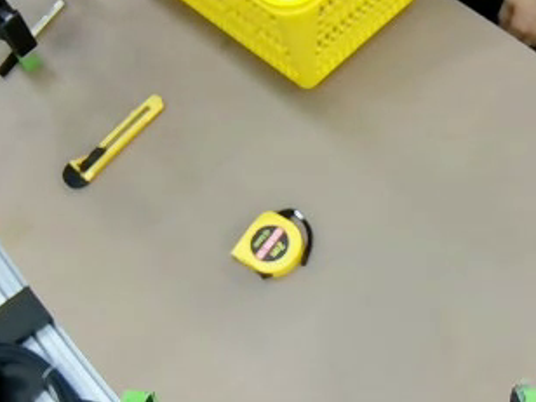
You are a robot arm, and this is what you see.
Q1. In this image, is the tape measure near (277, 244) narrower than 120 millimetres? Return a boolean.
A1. true

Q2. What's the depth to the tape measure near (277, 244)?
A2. 611 millimetres from the camera.

